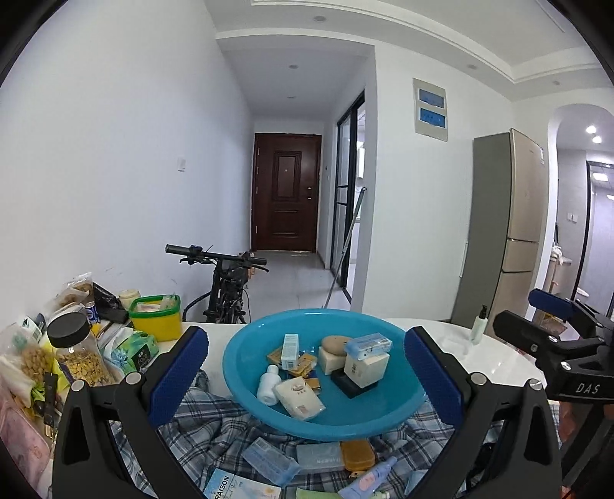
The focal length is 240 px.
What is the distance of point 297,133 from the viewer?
384.7 centimetres

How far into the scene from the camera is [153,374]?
6.5cm

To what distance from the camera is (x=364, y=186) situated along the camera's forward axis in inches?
69.50

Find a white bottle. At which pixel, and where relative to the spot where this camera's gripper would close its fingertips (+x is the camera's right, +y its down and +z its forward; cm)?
(267, 385), offset (-6.6, 17.7, 22.2)

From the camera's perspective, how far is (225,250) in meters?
2.490

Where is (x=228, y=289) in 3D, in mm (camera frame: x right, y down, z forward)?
(-503, 194, 1449)

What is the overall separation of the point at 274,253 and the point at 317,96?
9.266 feet

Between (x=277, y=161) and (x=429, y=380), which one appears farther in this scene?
(x=277, y=161)

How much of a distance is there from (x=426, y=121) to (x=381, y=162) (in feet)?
1.846

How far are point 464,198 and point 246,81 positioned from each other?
2639 millimetres

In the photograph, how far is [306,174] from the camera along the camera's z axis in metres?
4.076

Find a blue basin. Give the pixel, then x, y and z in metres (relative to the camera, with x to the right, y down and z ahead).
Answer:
(246,369), at (-0.104, 0.189, 0.366)

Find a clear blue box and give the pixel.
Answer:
(271, 461)

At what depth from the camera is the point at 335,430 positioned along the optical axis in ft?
0.699

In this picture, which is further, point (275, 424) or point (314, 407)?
point (314, 407)

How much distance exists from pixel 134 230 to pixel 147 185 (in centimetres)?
22.4

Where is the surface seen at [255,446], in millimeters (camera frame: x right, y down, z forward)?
(-70, 258, 242)

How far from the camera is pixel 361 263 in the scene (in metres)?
1.878

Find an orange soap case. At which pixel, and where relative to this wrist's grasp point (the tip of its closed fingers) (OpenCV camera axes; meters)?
(358, 454), offset (0.072, 0.235, 0.106)

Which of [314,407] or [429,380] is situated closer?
[429,380]

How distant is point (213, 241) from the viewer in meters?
2.031

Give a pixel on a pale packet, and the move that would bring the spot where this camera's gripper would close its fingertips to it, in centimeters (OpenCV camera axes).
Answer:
[319, 455], offset (1.8, 23.7, 11.2)
